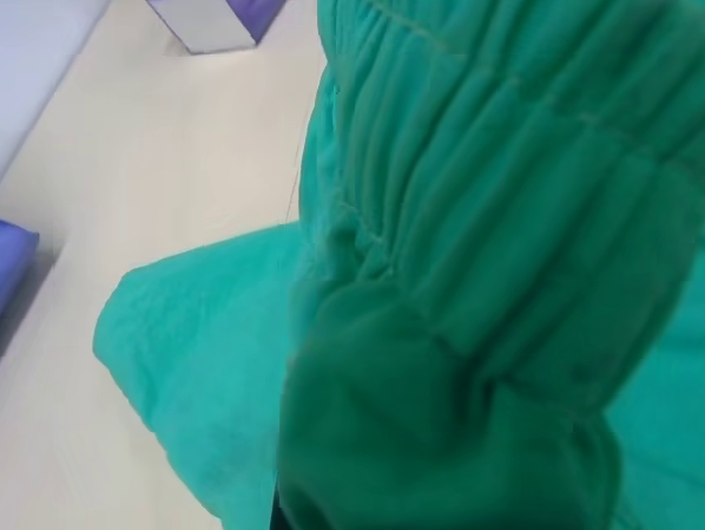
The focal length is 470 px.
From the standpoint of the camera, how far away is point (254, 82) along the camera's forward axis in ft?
1.201

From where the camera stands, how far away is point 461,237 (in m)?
0.076

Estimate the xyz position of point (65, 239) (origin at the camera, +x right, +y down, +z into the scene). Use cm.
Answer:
(-23.8, -2.2, 37.9)

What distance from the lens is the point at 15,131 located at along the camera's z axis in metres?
0.514

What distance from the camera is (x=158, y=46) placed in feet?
1.615

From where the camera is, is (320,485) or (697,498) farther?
(697,498)

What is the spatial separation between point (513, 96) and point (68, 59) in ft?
2.187

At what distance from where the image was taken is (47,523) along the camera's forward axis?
230 millimetres

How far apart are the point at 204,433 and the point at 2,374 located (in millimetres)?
215

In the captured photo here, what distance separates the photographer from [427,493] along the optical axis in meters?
0.066

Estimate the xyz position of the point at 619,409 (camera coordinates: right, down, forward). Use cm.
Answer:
(9.5, 5.1, 16.3)

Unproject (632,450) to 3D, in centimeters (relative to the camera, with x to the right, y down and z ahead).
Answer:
(9.7, 6.5, 15.9)

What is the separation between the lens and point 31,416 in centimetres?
28.0

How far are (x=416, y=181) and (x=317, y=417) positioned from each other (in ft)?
0.141

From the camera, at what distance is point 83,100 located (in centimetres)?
51.1

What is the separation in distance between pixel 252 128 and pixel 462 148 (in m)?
0.278

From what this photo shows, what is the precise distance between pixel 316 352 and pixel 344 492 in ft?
0.072

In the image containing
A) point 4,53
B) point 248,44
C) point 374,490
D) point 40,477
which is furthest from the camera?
point 4,53

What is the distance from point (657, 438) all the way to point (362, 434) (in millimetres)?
136

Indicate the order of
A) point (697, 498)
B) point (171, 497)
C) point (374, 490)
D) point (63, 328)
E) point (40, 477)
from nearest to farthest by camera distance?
point (374, 490) < point (697, 498) < point (171, 497) < point (40, 477) < point (63, 328)

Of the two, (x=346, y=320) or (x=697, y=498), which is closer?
(x=346, y=320)

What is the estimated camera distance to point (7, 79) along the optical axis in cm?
51.3

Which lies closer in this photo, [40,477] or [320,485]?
[320,485]
